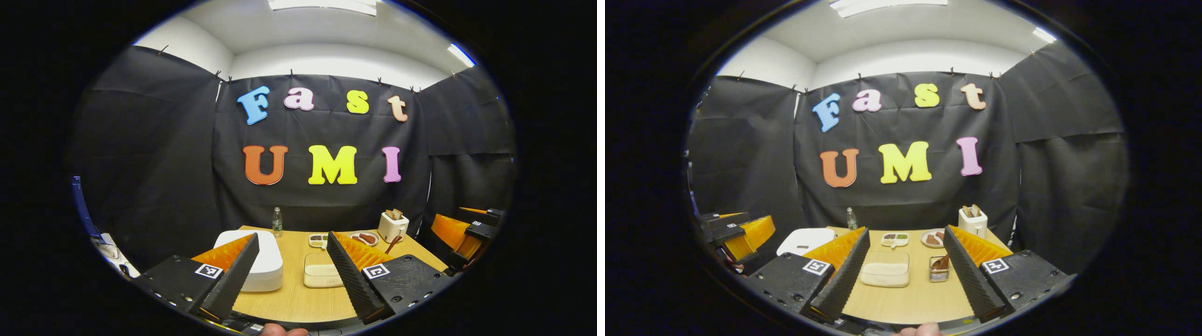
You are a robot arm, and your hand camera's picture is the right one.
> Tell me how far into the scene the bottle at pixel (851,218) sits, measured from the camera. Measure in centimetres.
83.2
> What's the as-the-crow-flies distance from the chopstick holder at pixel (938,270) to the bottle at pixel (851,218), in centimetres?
61.8
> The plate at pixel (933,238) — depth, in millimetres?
749
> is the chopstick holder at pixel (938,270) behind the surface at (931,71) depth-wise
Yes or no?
No
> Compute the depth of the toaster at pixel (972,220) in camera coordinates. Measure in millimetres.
644
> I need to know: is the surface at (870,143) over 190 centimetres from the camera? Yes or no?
No
